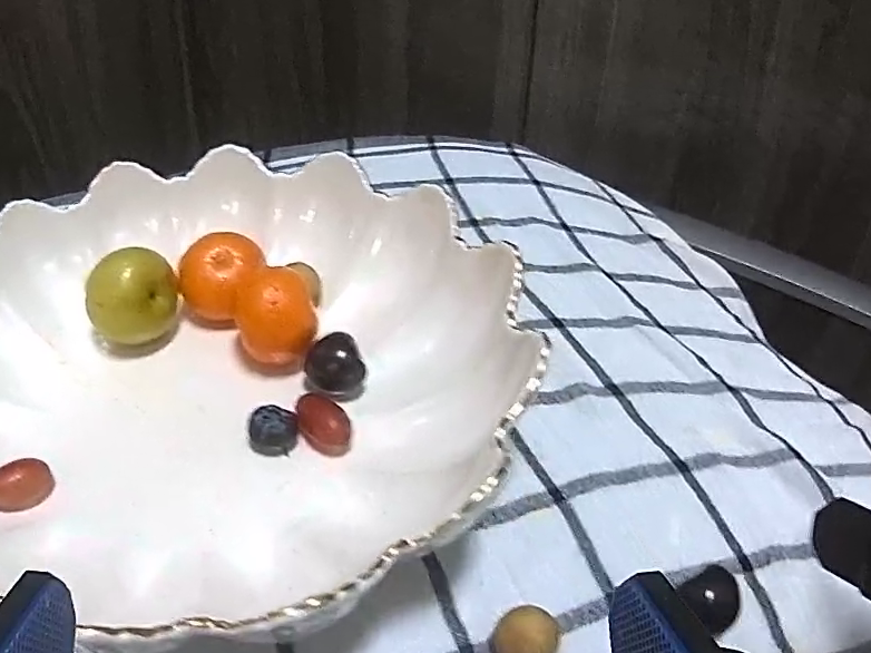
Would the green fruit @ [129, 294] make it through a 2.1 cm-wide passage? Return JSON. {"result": false}
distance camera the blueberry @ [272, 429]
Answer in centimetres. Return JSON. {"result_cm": 27.7}
